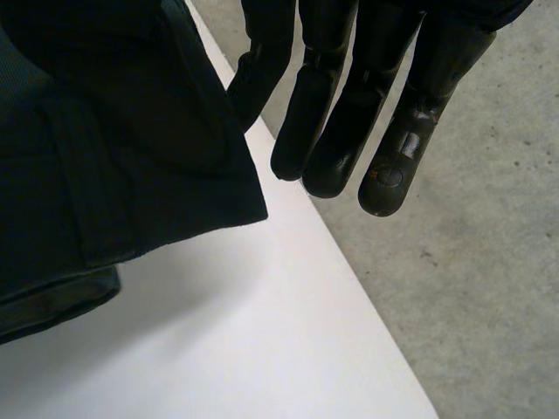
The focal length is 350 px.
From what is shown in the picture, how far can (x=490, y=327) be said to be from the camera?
47.3 centimetres

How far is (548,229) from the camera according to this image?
43.4 cm

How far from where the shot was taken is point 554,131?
16.56 inches

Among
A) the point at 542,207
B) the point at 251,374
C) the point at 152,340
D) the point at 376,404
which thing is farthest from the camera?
the point at 542,207

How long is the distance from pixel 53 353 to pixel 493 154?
1.652 ft

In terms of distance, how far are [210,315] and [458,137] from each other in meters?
0.408

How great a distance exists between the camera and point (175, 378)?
179 millimetres

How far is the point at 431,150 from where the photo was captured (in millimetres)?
476

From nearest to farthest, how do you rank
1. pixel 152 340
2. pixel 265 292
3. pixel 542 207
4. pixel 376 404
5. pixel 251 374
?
pixel 152 340
pixel 251 374
pixel 265 292
pixel 376 404
pixel 542 207

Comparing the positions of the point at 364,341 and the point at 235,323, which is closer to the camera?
the point at 235,323

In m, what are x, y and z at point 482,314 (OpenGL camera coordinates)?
(0.287, -0.151, -0.475)

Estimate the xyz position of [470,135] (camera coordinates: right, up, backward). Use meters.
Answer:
(0.259, 0.095, -0.456)

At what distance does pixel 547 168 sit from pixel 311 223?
0.305m

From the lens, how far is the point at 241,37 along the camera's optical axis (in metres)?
0.566

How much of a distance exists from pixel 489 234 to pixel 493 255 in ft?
0.096

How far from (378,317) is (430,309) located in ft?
0.245

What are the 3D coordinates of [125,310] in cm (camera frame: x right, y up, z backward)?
(-7.8, -5.3, -17.6)

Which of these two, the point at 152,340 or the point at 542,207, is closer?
the point at 152,340

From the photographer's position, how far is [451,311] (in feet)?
1.610

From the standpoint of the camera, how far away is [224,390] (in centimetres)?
20.2

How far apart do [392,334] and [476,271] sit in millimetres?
155

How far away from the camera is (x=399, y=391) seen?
0.437 metres

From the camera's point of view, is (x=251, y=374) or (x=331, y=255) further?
(x=331, y=255)
